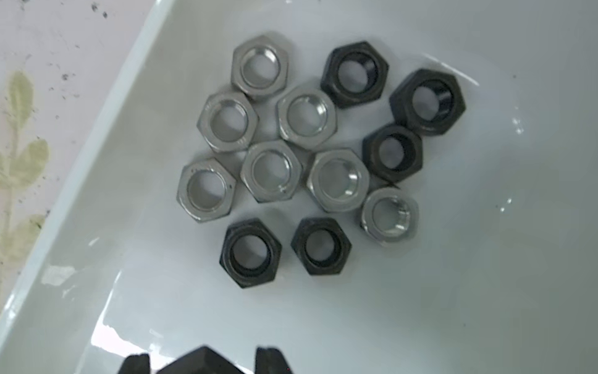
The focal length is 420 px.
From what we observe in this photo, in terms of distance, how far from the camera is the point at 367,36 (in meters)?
0.193

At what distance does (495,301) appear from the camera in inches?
7.99

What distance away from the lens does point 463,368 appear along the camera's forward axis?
0.202m

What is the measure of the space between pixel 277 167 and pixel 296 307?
0.188 feet

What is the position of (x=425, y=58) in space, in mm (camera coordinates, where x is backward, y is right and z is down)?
(-197, 53, -54)

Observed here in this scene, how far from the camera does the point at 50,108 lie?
0.173 metres

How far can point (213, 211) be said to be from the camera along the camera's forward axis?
179mm

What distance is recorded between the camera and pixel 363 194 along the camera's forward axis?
184 mm

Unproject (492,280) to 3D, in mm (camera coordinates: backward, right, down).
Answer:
(-203, 76, 35)

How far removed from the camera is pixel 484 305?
0.203m

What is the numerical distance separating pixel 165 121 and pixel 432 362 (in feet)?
0.486

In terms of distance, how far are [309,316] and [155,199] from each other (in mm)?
82

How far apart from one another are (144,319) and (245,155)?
3.24 inches

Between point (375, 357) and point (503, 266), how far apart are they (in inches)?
2.51

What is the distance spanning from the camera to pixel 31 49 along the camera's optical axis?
0.171 meters

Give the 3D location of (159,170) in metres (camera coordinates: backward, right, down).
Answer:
(-0.181, -0.063, -0.007)

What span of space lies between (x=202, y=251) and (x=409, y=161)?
95 millimetres

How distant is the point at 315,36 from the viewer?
0.190 meters
